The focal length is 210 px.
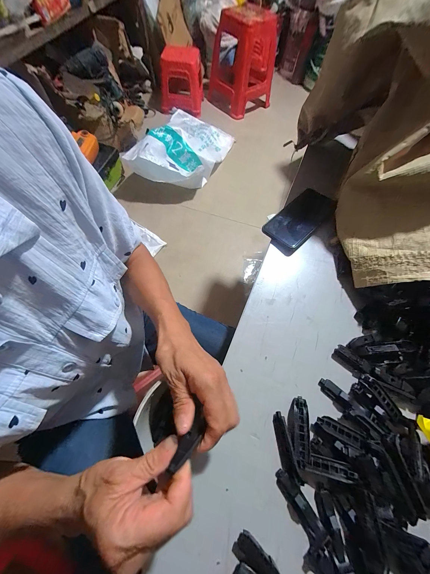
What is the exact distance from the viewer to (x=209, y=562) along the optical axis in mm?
226

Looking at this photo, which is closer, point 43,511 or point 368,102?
point 43,511

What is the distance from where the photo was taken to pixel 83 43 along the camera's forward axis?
41.16 inches

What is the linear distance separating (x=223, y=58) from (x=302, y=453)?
229.2cm

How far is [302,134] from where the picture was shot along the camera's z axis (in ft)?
1.767

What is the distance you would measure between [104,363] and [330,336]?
1.136 feet

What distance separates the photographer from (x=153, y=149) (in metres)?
1.017

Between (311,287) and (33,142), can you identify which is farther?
(311,287)

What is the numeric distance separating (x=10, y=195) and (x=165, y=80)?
1.782 meters

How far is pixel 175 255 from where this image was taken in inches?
41.61

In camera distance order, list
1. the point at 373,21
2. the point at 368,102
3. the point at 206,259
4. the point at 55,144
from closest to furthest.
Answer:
1. the point at 55,144
2. the point at 373,21
3. the point at 368,102
4. the point at 206,259

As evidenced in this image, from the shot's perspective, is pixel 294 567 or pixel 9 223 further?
pixel 294 567

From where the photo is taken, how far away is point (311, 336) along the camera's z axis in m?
0.338

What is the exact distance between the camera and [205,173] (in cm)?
124.0

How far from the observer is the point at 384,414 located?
0.928 ft

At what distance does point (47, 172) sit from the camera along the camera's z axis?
7.18 inches

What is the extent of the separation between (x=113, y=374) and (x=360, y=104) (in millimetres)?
755

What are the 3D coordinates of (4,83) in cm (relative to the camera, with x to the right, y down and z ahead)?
(-15.8, -15.3, 15.8)

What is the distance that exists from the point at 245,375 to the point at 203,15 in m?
2.384

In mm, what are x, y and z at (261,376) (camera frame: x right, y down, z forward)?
(68, 131, 307)

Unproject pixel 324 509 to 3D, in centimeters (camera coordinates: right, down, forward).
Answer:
(12.7, 25.6, 24.2)

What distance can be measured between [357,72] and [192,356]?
57.5 centimetres

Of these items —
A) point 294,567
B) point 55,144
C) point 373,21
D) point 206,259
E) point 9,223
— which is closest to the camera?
point 9,223
